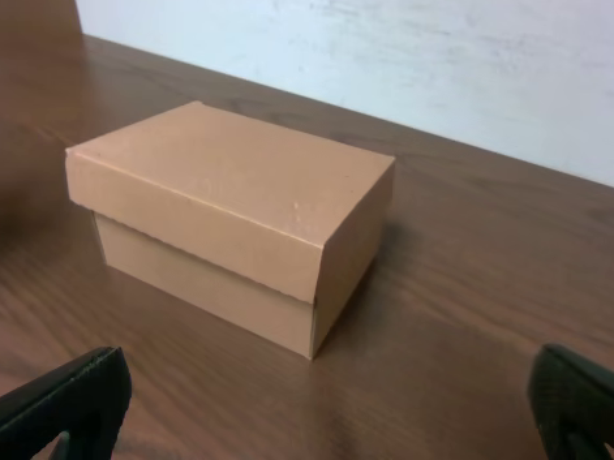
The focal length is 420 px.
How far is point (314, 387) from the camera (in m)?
0.28
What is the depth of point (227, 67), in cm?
77.0
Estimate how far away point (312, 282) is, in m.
0.24
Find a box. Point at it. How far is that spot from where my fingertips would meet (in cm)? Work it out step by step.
Where the fingertips would meet: at (325, 378), depth ≈ 9.5 cm
Box: at (239, 203), depth ≈ 25.2 cm
Forward = object depth − fingertip depth = 25.2 − 9.5 = 15.7 cm
Right of the fingertips ≈ -5.1 cm
Down from the fingertips ≈ -4.6 cm
Distance = √(forward² + right² + down²) = √(15.7² + (-5.1)² + (-4.6)²) = 17.1 cm
